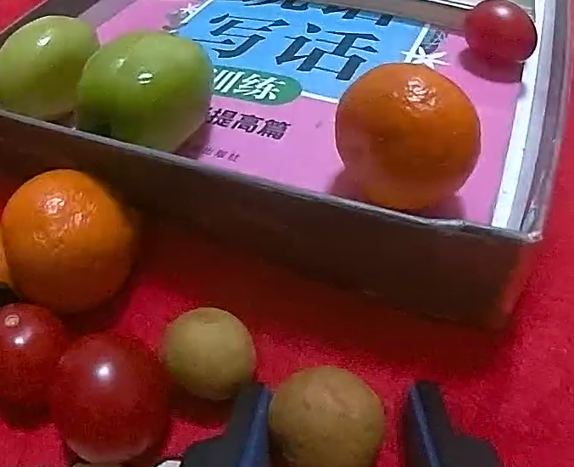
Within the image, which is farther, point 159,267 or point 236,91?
point 236,91

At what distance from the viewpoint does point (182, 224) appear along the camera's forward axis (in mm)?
150

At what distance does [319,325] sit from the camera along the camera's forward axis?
0.135 meters

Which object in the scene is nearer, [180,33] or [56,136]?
[56,136]

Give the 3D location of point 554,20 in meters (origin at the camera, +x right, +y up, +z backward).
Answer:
(0.123, 0.103, -0.208)

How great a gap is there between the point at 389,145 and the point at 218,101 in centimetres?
8.7

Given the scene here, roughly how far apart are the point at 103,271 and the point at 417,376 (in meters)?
0.086

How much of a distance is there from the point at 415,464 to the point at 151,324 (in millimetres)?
79

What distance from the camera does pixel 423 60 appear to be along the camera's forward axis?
8.07 inches

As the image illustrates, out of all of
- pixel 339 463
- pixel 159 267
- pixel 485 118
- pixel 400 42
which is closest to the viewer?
pixel 339 463

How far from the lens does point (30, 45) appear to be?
0.565ft

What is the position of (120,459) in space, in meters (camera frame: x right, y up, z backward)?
(-0.040, -0.052, -0.110)

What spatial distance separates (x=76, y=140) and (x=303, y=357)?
0.088 meters

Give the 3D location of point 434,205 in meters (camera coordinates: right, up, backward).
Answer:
(0.043, 0.008, -0.149)

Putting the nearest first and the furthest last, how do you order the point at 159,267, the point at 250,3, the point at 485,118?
the point at 159,267 → the point at 485,118 → the point at 250,3

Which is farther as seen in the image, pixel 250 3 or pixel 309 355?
pixel 250 3

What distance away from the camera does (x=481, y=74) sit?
19.7cm

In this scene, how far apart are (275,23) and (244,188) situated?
139 millimetres

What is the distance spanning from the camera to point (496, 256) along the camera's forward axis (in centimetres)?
10.7

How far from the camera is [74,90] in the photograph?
0.185 meters

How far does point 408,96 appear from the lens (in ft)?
0.420

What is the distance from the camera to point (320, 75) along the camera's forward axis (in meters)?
0.199

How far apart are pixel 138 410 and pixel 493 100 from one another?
163 mm
